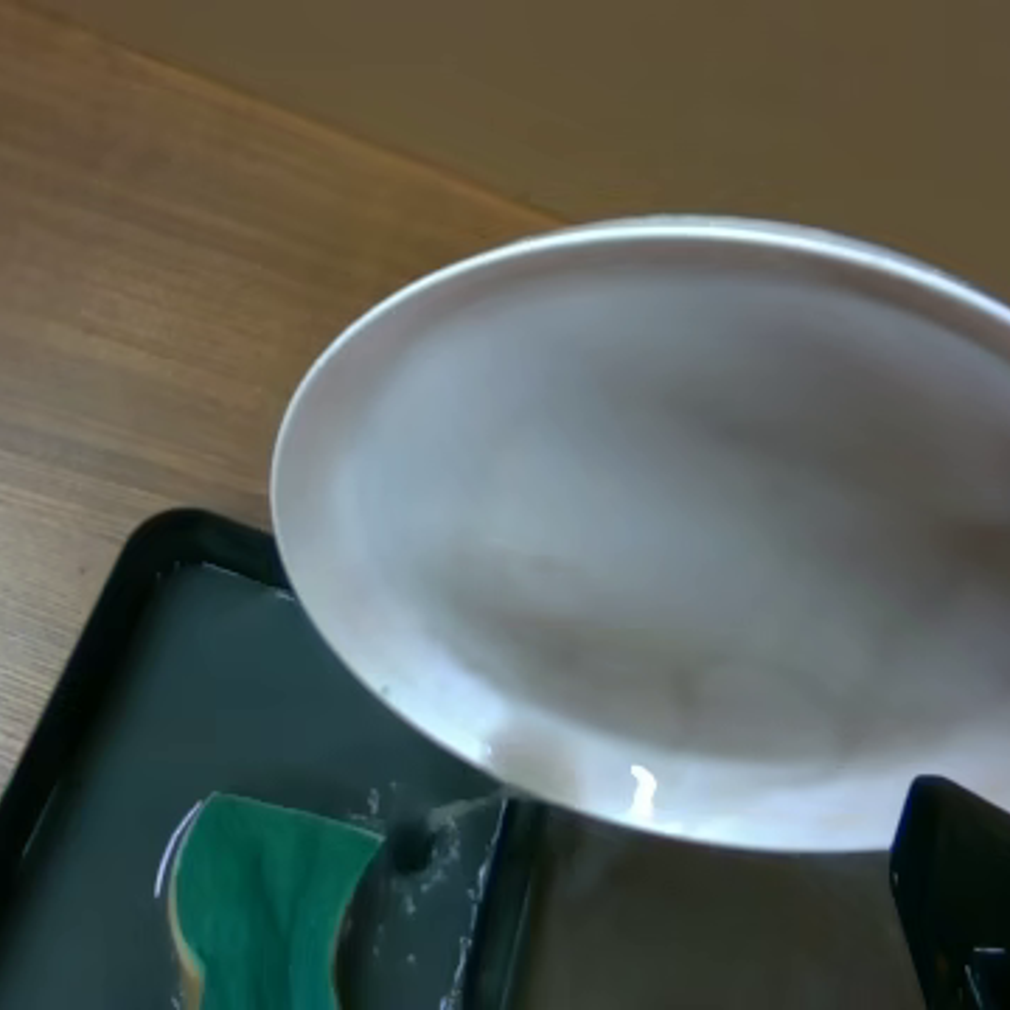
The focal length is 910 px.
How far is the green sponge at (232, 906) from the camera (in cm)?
33.9
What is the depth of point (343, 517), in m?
0.227
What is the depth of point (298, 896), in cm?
34.4
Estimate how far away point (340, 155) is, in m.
0.524
